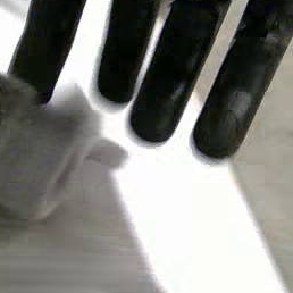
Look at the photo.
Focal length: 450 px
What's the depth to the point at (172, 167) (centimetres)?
Roughly 48.1 cm from the viewpoint.

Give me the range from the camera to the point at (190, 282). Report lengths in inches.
Approximately 15.4 in.

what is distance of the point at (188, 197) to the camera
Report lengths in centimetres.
The point at (188, 197) sits about 47.9 cm away.

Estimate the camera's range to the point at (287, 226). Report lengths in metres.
The point at (287, 226) sits about 0.628 m away.

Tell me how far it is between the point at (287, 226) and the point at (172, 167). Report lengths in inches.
Looks like 9.2 in.

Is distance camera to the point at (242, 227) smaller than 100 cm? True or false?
True.

